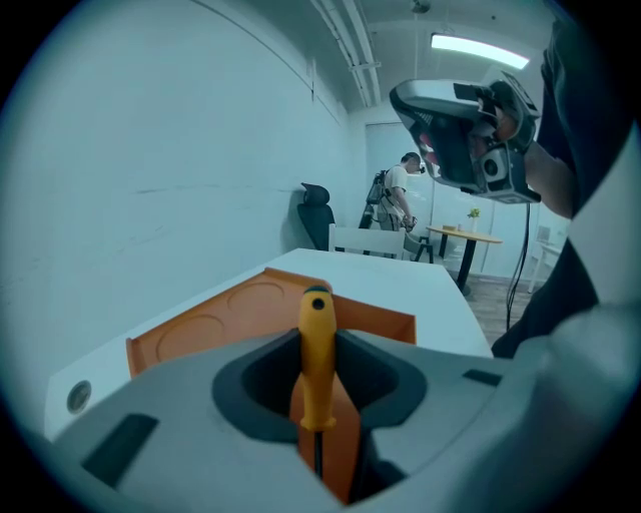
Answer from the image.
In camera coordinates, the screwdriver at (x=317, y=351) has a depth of 9.1 cm.
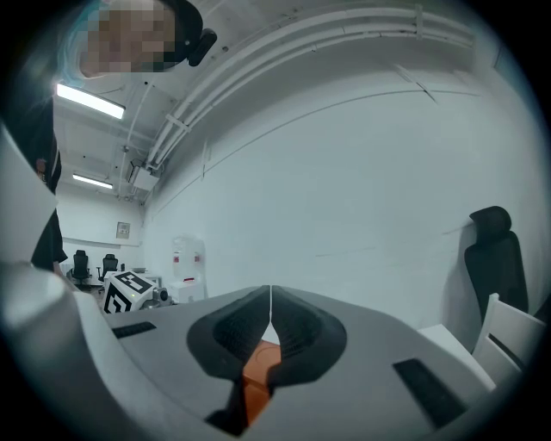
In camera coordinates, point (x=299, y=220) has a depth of 79.4 cm.
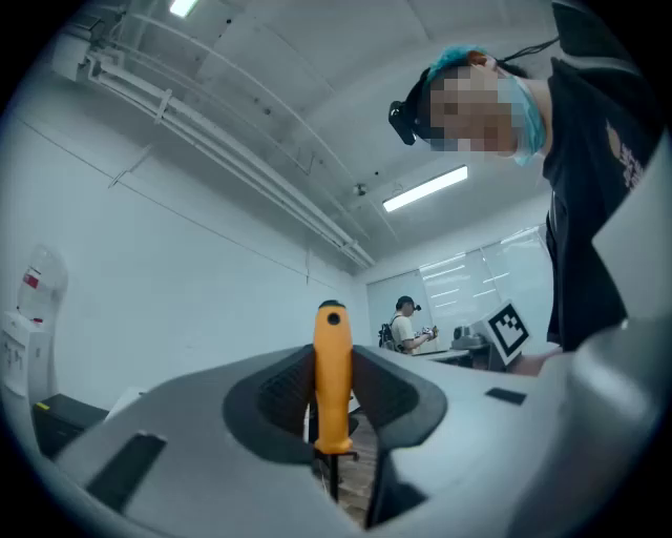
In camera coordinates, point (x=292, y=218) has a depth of 250.3 cm.
